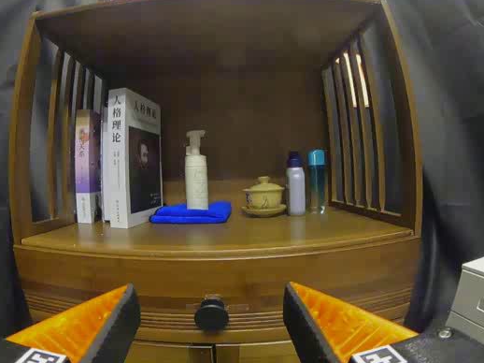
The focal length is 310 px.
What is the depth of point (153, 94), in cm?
71.8
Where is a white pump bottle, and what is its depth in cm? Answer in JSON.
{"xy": [194, 162], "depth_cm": 59.5}
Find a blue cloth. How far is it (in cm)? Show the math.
Pixel: (174, 213)
Edge pixels: (155, 212), (231, 212)
Size in pixels = 231 - 155 = 76 px
True size ~ 13.7 cm
Distance = focal length * true size / size in pixels = 310 * 13.7 / 76 = 55.9 cm
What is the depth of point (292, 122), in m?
0.696
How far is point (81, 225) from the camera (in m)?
0.492
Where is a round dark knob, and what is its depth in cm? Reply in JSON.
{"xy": [211, 316], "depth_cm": 28.7}
